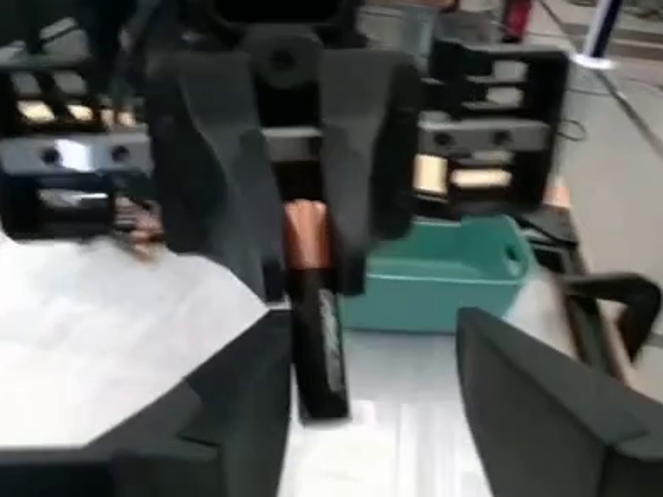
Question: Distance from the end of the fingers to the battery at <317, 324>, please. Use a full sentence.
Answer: From the fingertips, the distance to the battery at <317, 324> comes to 0.5 inches.

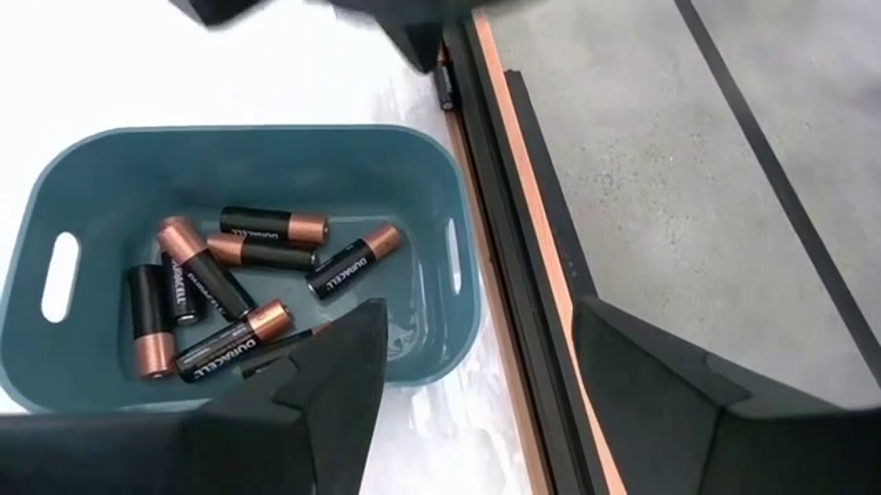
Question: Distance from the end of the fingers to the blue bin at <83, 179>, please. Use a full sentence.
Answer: From the fingertips, the distance to the blue bin at <83, 179> comes to 6.6 inches.

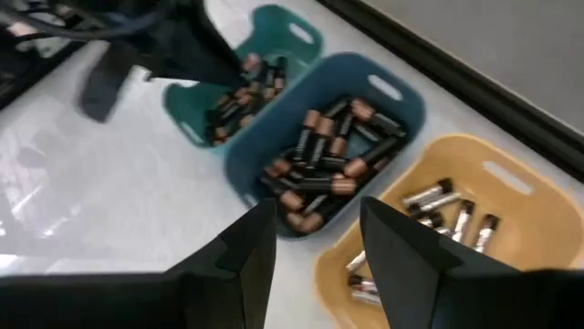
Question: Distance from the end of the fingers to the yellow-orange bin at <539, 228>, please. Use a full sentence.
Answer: From the fingertips, the distance to the yellow-orange bin at <539, 228> comes to 6.9 inches.

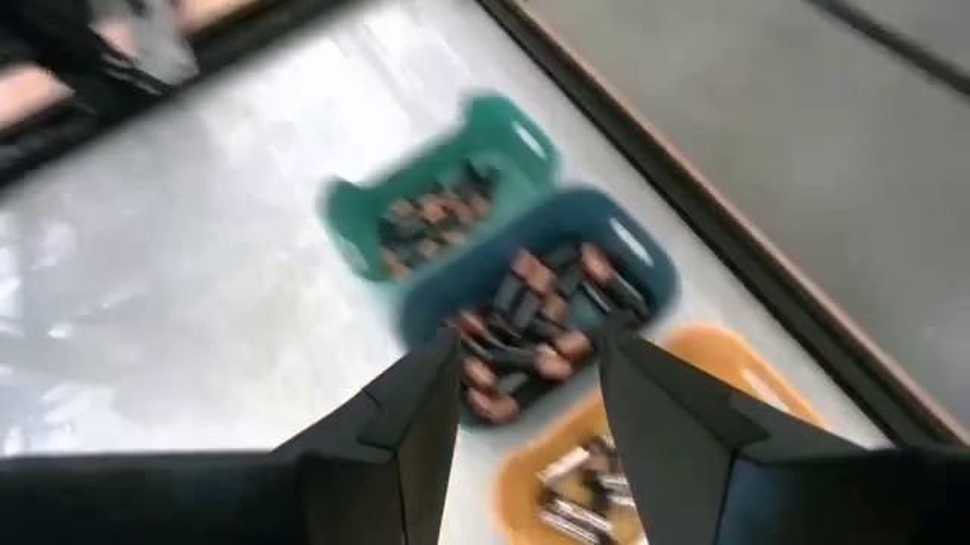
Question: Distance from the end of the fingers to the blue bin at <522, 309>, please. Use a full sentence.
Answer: From the fingertips, the distance to the blue bin at <522, 309> comes to 8.0 inches.

